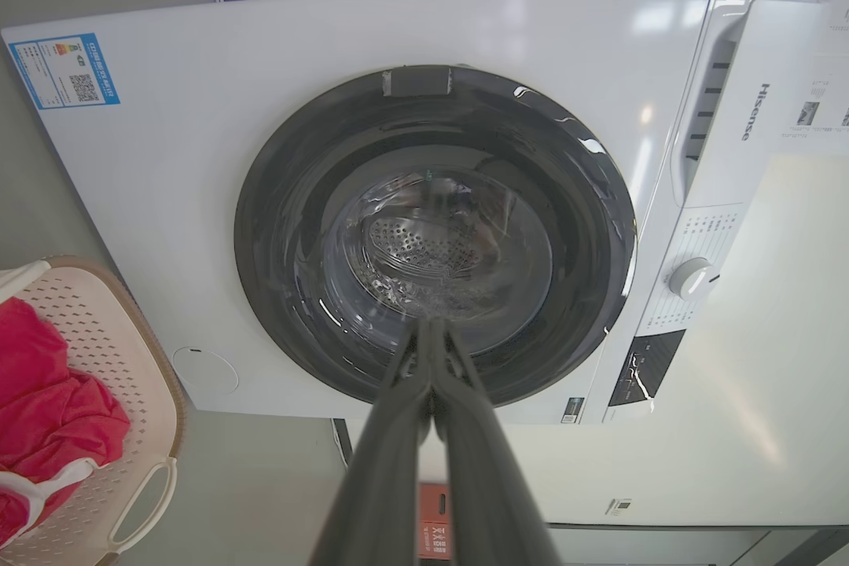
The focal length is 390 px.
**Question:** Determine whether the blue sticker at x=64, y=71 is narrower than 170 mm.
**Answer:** Yep

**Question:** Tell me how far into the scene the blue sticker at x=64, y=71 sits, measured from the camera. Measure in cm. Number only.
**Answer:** 45.5

